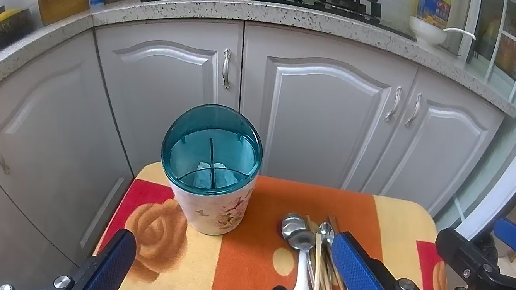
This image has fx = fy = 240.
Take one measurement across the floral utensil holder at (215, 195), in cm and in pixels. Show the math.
Actual size: about 11.8 cm
Opposite edges: (161, 150), (254, 184)
Size in pixels = sqrt((254 - 161)^2 + (184 - 150)^2) = 99 px
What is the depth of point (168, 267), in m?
0.299
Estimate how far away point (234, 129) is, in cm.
31.9
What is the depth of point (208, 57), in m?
0.553
